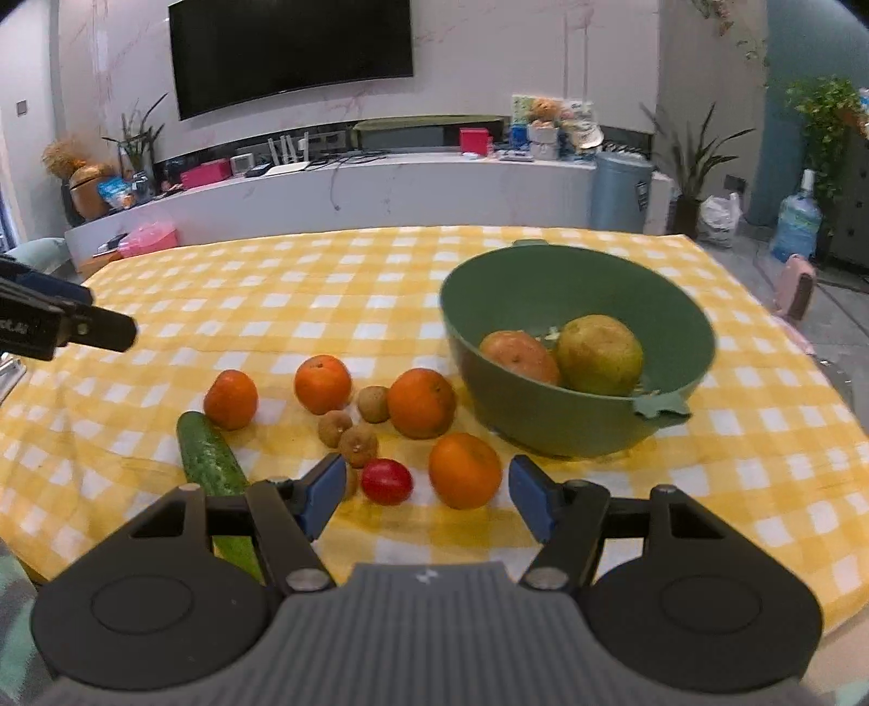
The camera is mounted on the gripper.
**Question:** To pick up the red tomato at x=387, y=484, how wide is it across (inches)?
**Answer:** Probably around 1.2in.

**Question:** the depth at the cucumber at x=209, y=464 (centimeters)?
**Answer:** I'd say 21.7cm.

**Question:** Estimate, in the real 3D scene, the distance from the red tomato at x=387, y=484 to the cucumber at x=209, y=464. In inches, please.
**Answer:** Roughly 4.3in in a straight line.

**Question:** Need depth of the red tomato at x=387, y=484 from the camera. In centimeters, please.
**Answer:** The red tomato at x=387, y=484 sits about 22.9cm away.

